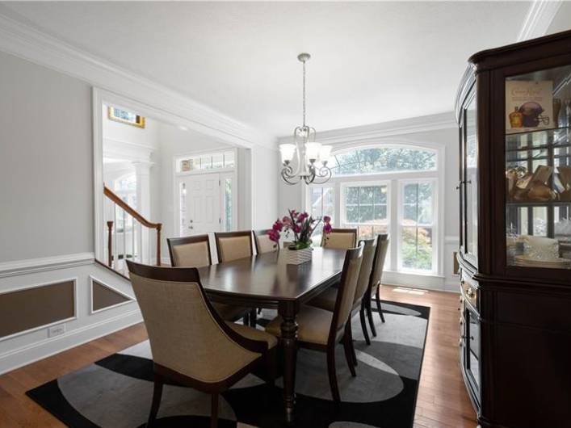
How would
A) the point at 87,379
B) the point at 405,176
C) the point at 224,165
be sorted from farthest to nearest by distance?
the point at 224,165 → the point at 405,176 → the point at 87,379

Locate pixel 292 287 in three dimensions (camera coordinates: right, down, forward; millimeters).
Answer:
(43, 452, 1812)

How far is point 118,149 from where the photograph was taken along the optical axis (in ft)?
19.3

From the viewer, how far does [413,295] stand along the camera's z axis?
4.28m

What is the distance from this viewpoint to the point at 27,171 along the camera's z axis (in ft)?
7.76

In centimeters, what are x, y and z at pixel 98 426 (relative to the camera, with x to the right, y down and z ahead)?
(-106, 120, 166)

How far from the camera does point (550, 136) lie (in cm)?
155

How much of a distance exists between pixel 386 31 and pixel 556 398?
8.44ft

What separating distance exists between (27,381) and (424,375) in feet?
9.50

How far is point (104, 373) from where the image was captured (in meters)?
2.20

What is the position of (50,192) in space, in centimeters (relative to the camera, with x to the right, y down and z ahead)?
(-201, -18, 251)

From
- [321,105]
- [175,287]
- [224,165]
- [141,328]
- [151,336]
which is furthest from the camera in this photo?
[224,165]

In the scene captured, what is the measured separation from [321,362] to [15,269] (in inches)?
98.8

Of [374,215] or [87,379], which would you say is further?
[374,215]

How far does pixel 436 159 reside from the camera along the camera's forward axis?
15.1 feet

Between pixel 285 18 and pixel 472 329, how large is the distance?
249 centimetres

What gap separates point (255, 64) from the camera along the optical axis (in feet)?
9.47

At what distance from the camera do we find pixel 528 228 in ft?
5.15

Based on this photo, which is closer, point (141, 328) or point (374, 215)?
point (141, 328)

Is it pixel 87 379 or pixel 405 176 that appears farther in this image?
pixel 405 176

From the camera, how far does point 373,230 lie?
5.09m

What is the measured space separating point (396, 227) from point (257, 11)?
12.4ft

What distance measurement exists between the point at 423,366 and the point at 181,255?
2.14 metres
